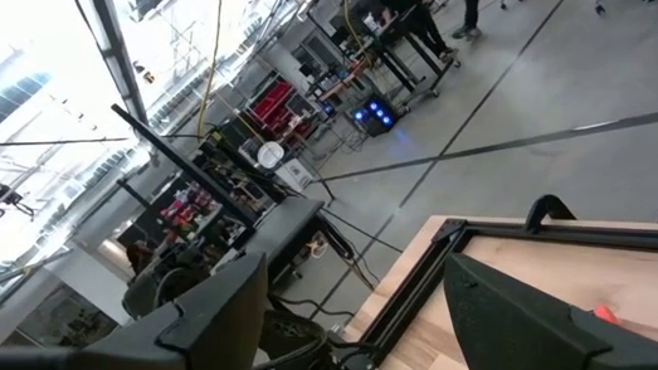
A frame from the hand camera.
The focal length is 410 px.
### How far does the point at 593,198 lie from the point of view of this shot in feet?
6 feet

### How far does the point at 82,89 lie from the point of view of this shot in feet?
12 feet

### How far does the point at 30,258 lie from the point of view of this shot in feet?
13 feet

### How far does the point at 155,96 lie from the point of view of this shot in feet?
14 feet

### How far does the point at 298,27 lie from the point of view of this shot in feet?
16 feet

